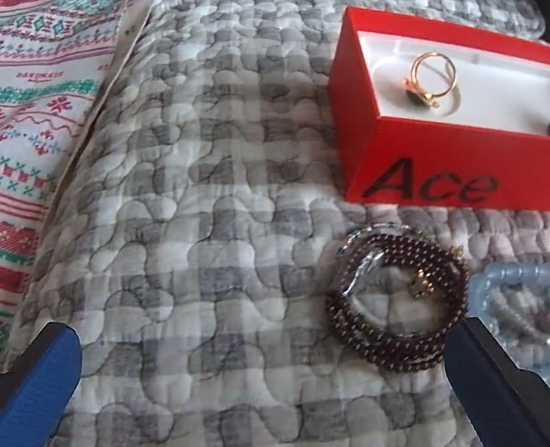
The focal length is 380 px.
[request] Find the depth of the surface at (240, 95).
[A] 5.0 in
[B] 2.4 in
[C] 1.2 in
[D] 10.3 in
[reply] D
[request] Distance from the surface at (358, 197) to the surface at (336, 278)?
[A] 3.4 in
[B] 0.7 in
[C] 1.1 in
[D] 2.0 in
[reply] D
[request] Looking at this photo, what's the depth of the surface at (418, 350)?
[A] 3.5 in
[B] 0.9 in
[C] 7.0 in
[D] 1.8 in
[reply] C
[request] Could you estimate how far the surface at (358, 197) is from the camera?
[A] 17.4 in
[B] 8.8 in
[C] 68.3 in
[D] 34.5 in
[reply] B
